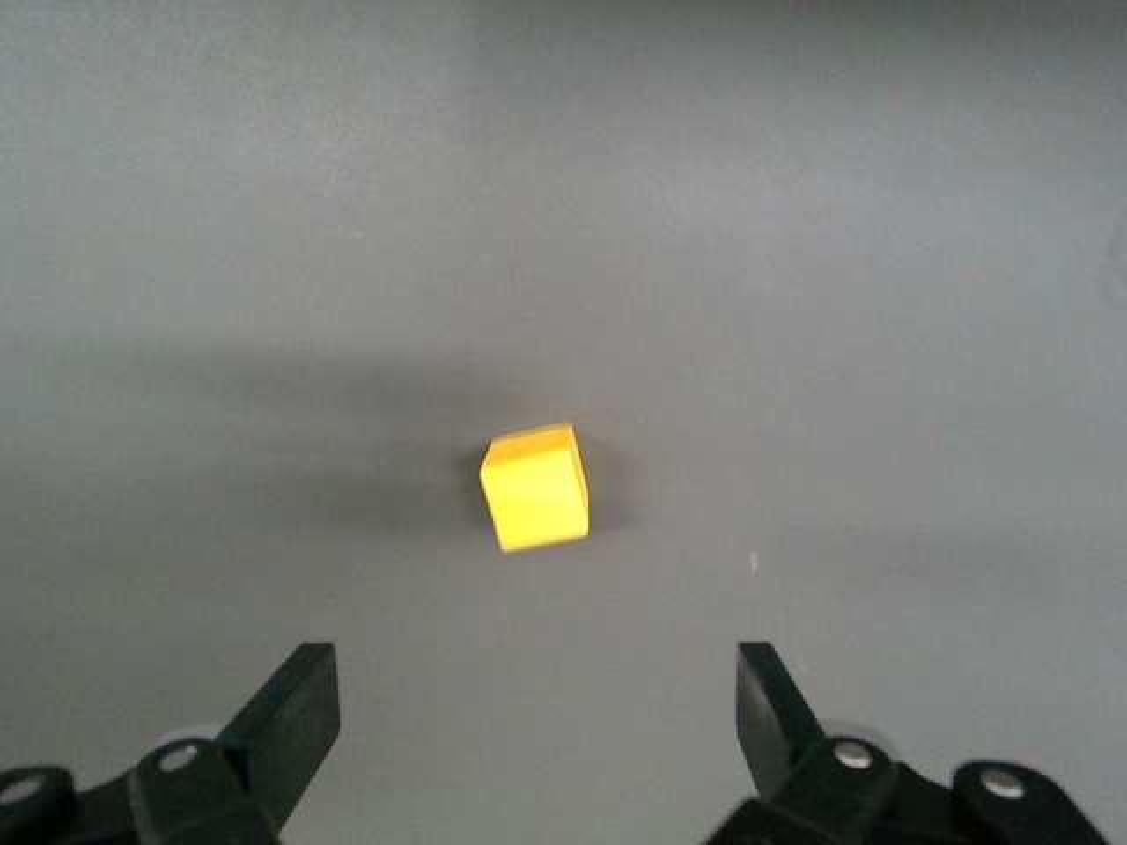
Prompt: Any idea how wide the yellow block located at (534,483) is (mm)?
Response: about 52mm

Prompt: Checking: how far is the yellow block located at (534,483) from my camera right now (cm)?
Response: about 36.2cm

